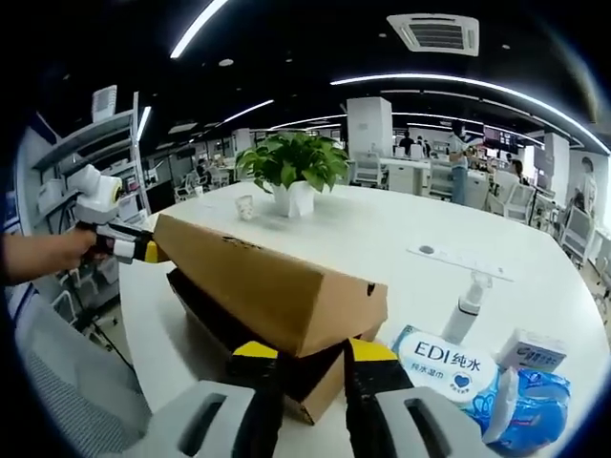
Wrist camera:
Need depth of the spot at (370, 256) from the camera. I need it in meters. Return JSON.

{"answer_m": 0.446}

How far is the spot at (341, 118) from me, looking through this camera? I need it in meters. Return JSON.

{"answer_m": 5.092}

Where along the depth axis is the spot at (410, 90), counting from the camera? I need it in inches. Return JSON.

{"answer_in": 141.4}

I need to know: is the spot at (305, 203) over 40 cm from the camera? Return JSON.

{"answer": true}

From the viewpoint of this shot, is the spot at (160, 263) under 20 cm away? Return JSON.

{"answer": false}

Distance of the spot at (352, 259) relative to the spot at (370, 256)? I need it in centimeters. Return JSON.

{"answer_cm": 4.4}

